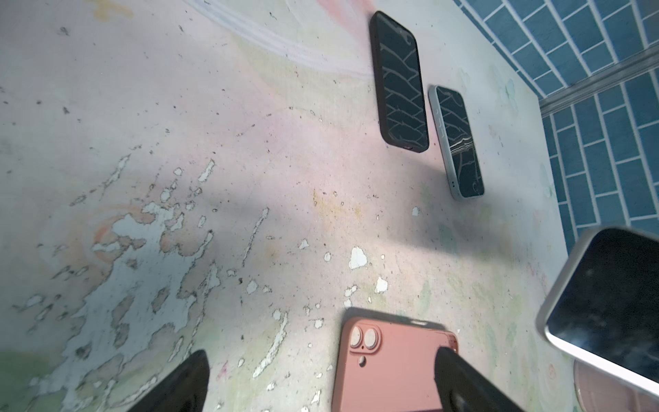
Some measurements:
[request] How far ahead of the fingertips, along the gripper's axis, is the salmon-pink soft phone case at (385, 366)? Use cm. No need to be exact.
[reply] Approx. 6 centimeters.
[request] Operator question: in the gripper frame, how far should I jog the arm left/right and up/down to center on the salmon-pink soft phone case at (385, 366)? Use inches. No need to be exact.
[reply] Right 2 inches, then down 4 inches.
